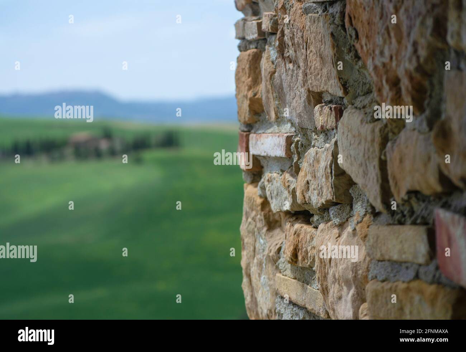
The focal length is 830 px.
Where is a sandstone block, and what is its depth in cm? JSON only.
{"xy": [259, 253], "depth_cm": 271.0}
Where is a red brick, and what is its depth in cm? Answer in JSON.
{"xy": [271, 144], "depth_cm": 255.7}
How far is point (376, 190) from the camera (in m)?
1.93
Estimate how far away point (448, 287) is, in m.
1.76
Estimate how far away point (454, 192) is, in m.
1.73
